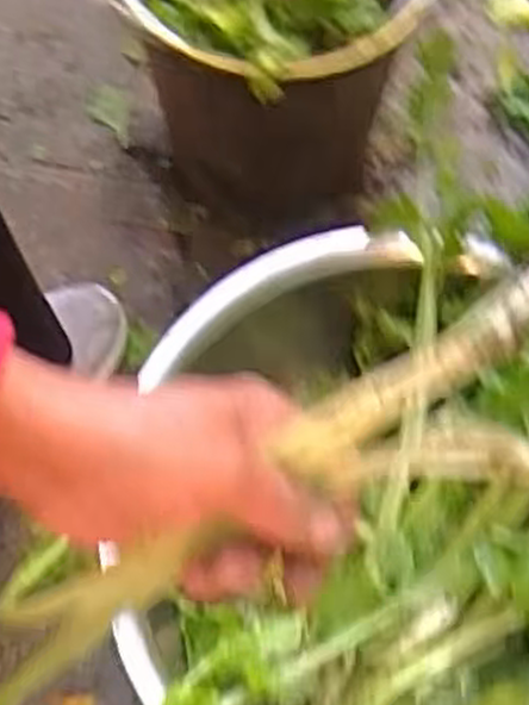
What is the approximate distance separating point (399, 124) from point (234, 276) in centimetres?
19.0

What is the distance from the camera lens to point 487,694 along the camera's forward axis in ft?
2.319

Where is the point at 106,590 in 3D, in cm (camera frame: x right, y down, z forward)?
(-6.3, 9.5, 39.3)

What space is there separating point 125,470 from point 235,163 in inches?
20.49

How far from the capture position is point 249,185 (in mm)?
835

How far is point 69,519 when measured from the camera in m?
0.345

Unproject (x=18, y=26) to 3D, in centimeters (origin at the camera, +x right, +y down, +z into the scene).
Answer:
(-24.9, -33.0, 94.8)

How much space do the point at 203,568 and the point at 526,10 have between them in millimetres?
807

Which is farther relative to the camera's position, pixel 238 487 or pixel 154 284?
pixel 154 284

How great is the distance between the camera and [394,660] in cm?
68.6

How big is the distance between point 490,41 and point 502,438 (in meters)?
0.746

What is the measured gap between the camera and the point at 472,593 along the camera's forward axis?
67.6cm

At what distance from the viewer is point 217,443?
33.9cm

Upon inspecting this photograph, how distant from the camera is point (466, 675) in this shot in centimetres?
72.2

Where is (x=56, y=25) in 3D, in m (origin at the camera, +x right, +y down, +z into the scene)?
(-0.213, -0.336, 0.960)

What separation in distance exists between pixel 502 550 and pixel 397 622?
0.092m

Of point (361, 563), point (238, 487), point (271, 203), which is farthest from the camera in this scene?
point (271, 203)

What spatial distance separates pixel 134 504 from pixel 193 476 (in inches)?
0.92

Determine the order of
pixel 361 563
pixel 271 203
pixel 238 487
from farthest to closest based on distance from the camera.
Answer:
pixel 271 203 > pixel 361 563 > pixel 238 487

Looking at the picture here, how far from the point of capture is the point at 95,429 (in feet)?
1.075

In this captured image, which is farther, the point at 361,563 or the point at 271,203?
the point at 271,203

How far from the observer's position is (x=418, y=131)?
2.492ft

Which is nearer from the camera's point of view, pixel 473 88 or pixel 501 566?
pixel 501 566
